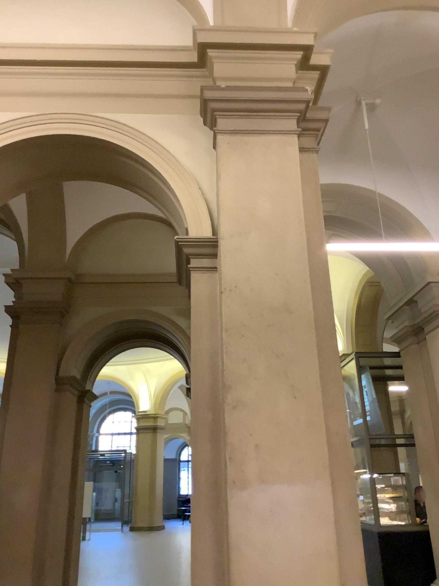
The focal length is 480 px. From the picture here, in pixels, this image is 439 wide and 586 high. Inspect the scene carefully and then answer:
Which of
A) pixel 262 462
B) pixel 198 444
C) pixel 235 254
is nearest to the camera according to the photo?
pixel 262 462

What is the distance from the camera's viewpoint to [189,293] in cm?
306

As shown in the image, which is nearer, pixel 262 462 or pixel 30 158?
pixel 262 462

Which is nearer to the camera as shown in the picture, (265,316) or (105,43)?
(265,316)

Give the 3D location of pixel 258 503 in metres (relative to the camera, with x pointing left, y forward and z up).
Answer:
(-0.20, 2.40, -1.08)

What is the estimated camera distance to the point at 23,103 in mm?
3512

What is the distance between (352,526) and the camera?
102 inches

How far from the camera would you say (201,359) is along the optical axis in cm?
280

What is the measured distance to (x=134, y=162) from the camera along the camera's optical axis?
3.49 m

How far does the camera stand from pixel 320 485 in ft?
8.31

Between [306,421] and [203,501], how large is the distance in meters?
0.69

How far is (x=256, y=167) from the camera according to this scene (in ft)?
10.4

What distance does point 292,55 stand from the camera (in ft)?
11.4

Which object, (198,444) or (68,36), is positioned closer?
(198,444)

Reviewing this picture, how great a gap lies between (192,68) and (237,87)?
47cm

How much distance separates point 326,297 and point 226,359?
0.82 m

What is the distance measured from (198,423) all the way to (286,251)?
1.13 m

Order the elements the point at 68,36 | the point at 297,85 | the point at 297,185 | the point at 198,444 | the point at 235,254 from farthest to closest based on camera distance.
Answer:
1. the point at 68,36
2. the point at 297,85
3. the point at 297,185
4. the point at 235,254
5. the point at 198,444

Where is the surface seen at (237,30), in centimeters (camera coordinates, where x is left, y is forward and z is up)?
(-14, 354, 188)

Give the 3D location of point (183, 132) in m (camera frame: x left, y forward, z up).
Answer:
(0.26, 3.49, 1.11)

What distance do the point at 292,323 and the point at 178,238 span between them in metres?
0.96

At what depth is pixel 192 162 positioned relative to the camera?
3369 millimetres

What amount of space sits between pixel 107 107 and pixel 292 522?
299cm
